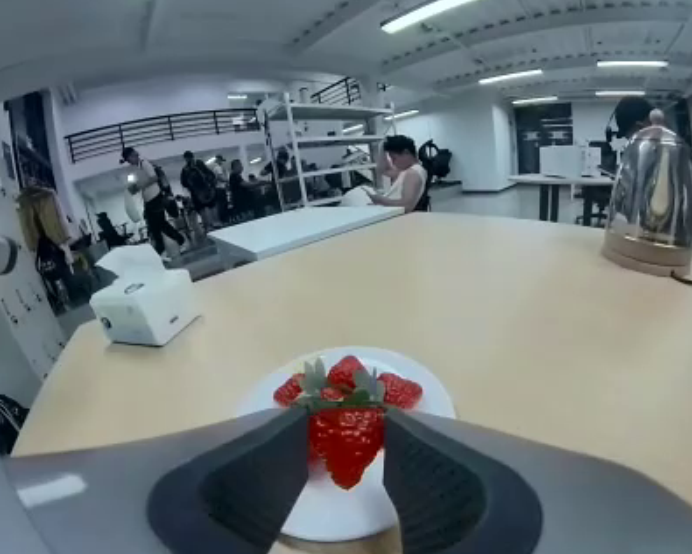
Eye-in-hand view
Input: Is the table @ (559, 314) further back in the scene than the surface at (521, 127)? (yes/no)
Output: No.
